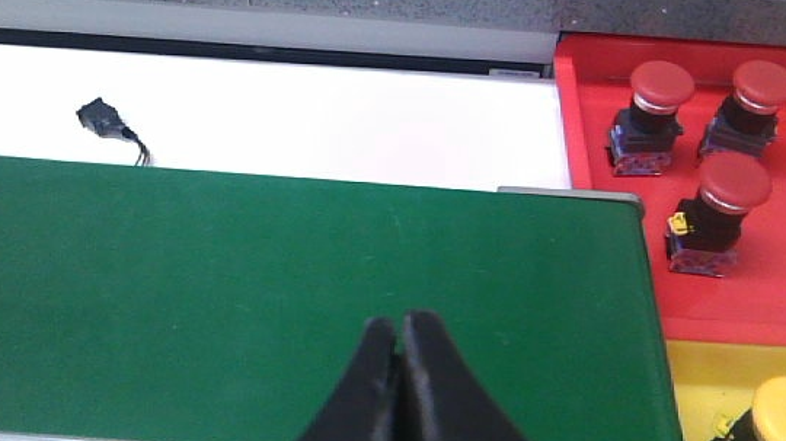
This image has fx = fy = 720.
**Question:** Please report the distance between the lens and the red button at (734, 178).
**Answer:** 39.1 centimetres.

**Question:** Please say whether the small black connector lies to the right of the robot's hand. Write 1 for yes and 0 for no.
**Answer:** 0

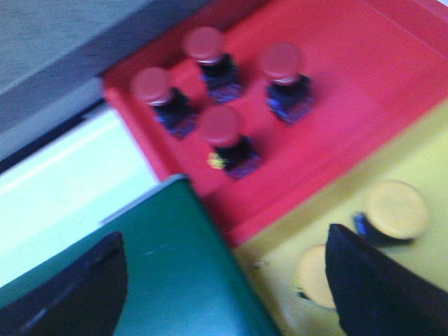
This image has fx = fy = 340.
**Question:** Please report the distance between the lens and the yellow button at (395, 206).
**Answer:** 22.4 centimetres.

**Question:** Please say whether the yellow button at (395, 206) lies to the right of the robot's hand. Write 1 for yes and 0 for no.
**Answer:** 1

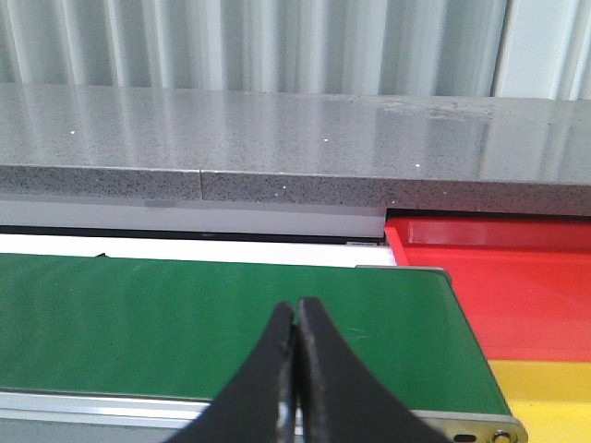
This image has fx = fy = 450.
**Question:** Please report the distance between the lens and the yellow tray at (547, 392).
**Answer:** 33.8 centimetres.

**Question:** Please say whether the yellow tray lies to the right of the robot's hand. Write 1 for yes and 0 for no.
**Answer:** 1

